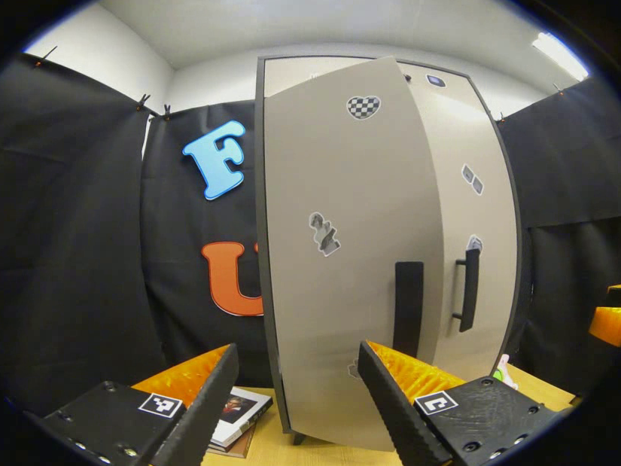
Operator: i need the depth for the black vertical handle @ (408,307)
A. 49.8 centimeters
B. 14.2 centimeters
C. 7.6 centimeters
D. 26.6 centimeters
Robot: D
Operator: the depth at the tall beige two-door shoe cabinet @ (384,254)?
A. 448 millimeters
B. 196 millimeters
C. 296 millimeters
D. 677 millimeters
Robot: C
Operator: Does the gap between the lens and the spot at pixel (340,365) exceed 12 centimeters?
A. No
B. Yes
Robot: B
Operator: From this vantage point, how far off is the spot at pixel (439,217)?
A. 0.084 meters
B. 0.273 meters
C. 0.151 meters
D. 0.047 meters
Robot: B
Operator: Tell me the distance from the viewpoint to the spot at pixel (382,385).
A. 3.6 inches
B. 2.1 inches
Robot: A
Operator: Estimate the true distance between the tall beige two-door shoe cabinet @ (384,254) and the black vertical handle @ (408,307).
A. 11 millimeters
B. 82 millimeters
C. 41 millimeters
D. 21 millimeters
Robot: B
